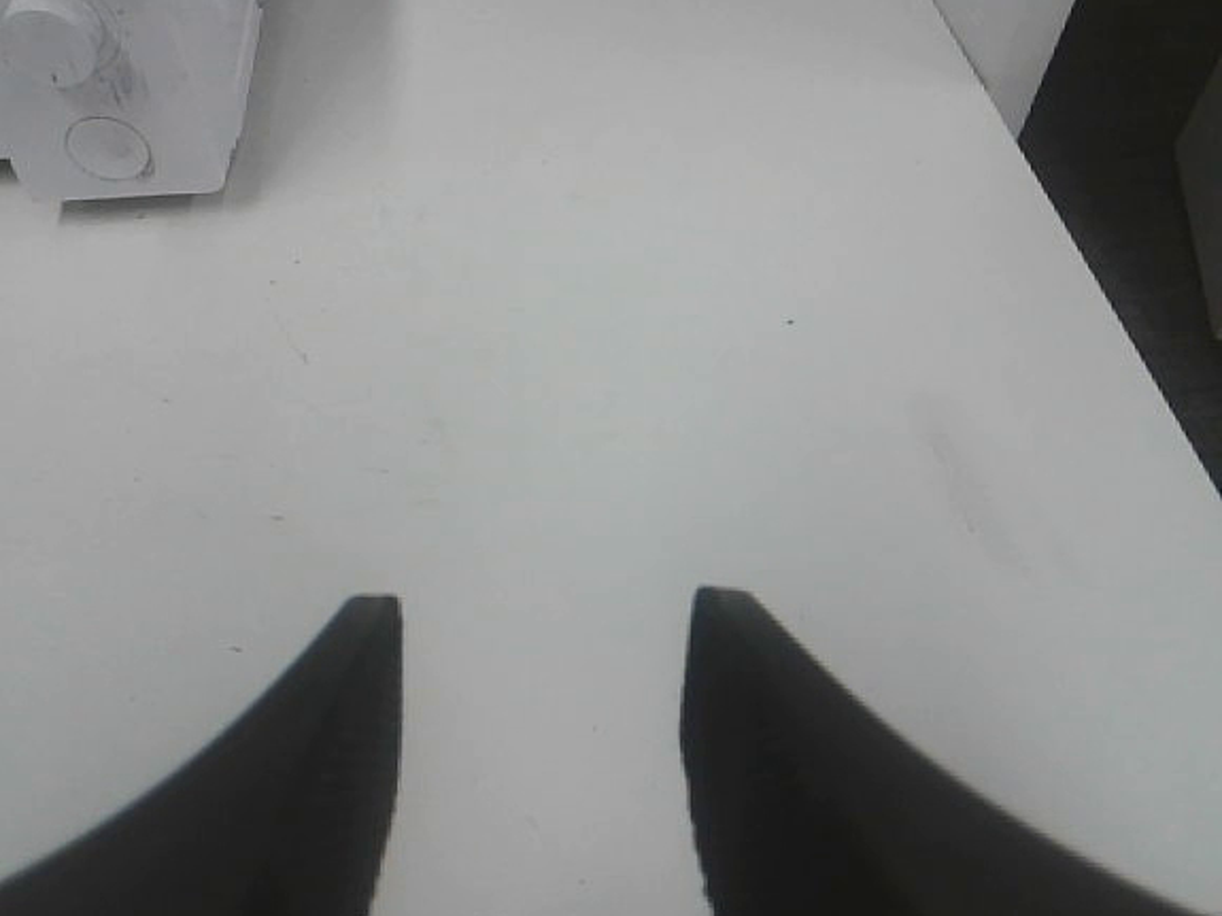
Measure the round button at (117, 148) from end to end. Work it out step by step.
Physical span ~ 3.6 cm
Opposite edges: (66, 148), (149, 148)
Apparent span = 149 - 66 = 83 px
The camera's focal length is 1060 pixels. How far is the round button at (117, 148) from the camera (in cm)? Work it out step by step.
Distance from the camera = focal length * physical span / apparent span = 1060 * 3.6 / 83 = 46.0 cm
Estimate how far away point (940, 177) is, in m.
0.543
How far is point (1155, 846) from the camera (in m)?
0.338
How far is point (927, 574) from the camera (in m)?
0.399
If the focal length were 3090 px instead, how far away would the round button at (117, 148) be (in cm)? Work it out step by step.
Distance from the camera = focal length * physical span / apparent span = 3090 * 3.6 / 83 = 134.0 cm
